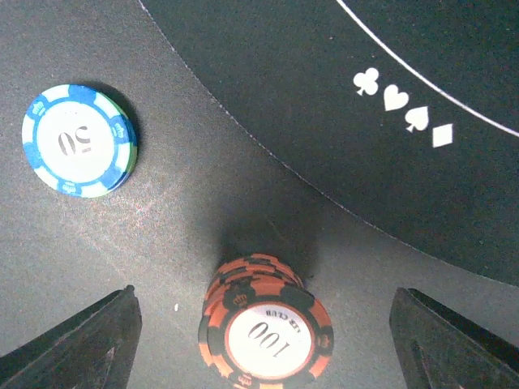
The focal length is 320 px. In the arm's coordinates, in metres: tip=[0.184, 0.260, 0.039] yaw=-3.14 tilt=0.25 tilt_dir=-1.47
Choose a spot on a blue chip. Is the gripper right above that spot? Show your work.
Blue chip: pixel (78, 137)
Spot straight below the gripper: (265, 304)
Gap right in the picture ≈ -0.067 m
Gap up in the picture ≈ 0.050 m
Picture right, in the arm's axes = (cos(yaw), sin(yaw)) = (cos(-3.14), sin(-3.14)) = (-1.000, -0.002)
Picture up, in the arm's axes = (-sin(yaw), cos(yaw)) = (0.002, -1.000)
Move = gap right · picture right + gap up · picture up = -0.067 · (-1.000, -0.002) + 0.050 · (0.002, -1.000) = (0.067, -0.050) m
Goal = tip + move = (0.184, 0.260) + (0.067, -0.050) = (0.251, 0.210) m
Length of the move = √(0.067² + (-0.050)²) = 0.084 m
Lined up (within 0.02 m)? 0.084 ≥ 0.02, so no
